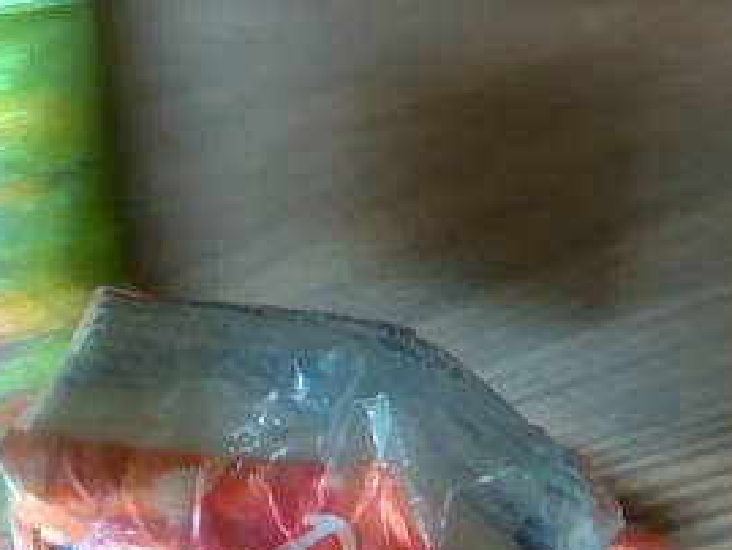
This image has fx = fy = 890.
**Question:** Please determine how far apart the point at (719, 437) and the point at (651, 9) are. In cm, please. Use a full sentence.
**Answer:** The estimated distance from the point at (651, 9) to the point at (719, 437) is 7 cm.

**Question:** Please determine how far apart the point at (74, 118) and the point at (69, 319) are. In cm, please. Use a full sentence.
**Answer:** The estimated distance from the point at (69, 319) to the point at (74, 118) is 3 cm.

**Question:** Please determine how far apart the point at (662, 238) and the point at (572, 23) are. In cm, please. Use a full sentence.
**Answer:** The estimated distance from the point at (572, 23) to the point at (662, 238) is 3 cm.

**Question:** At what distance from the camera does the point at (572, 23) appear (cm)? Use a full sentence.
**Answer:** In camera coordinates, the point at (572, 23) has a depth of 11 cm.

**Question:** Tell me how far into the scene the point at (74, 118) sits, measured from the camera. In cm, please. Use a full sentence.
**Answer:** Judging by eye, the point at (74, 118) is 13 cm from the camera.

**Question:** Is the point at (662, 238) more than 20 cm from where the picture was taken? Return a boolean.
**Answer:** False

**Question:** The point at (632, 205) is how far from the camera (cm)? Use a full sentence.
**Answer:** The point at (632, 205) is at a depth of 12 cm.

